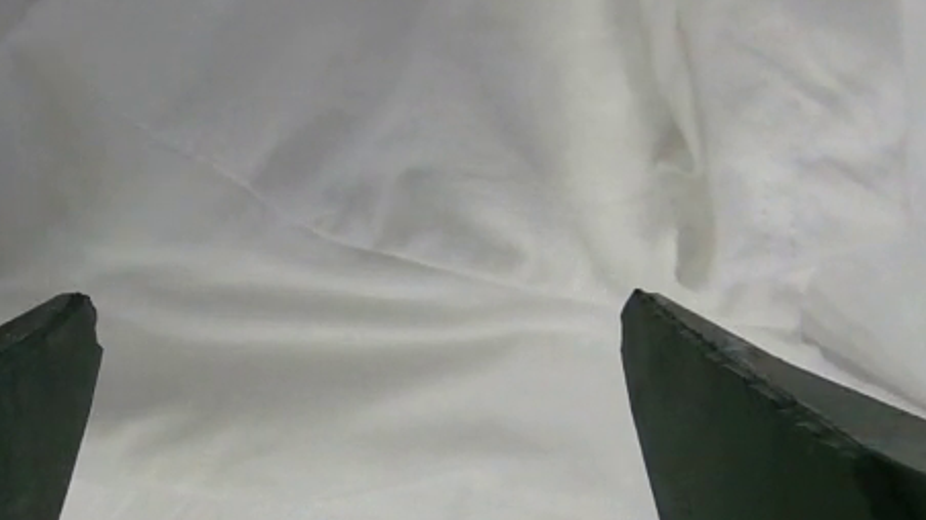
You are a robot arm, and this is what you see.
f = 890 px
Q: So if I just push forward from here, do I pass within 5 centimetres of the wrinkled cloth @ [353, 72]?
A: yes
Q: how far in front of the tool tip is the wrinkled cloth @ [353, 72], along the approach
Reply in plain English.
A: For the fingertips to be even with the wrinkled cloth @ [353, 72], the arm must advance 0.038 metres.
